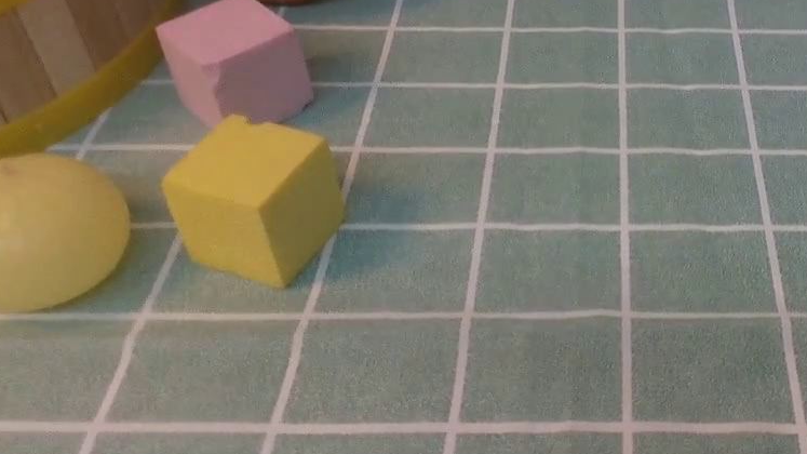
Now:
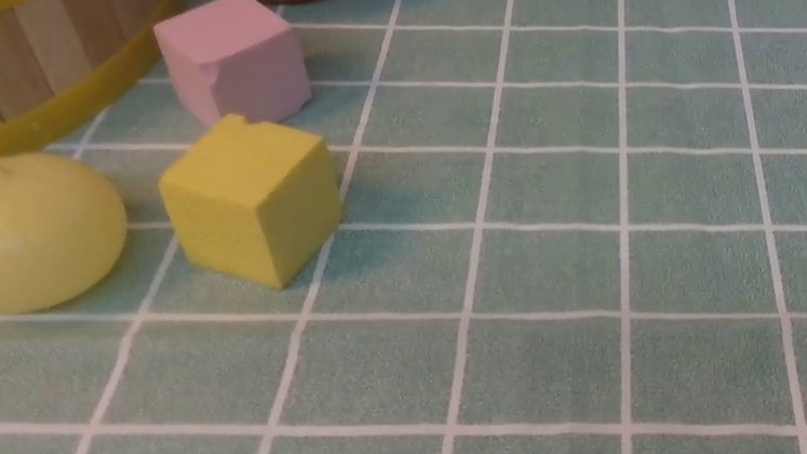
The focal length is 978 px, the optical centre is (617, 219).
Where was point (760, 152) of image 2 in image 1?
[759, 153]
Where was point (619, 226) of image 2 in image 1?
[619, 226]
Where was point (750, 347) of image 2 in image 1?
[750, 346]
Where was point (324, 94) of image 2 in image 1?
[326, 95]
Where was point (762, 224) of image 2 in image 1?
[761, 224]
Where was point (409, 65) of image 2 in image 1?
[411, 66]
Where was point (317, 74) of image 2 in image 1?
[318, 75]
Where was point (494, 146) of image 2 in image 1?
[495, 147]
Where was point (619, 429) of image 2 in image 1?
[620, 427]
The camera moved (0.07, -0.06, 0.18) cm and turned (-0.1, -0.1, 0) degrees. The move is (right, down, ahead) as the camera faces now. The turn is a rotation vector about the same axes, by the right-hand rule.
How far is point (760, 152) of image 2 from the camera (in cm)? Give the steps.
In image 1: (759, 153)
Lens distortion: small
Corrected for the turn = (759, 153) rotated by (0.1, 0.1, 0) degrees = (761, 151)
Disparity in x = 761 - 760 = 1 px, too small to triangulate
Estimated depth: about 35.6 cm
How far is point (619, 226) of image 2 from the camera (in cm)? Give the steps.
In image 1: (619, 226)
Lens distortion: small
Corrected for the turn = (619, 226) rotated by (0.1, 0.1, 0) degrees = (621, 224)
Disparity in x = 621 - 619 = 2 px, too small to triangulate
Estimated depth: about 32.9 cm
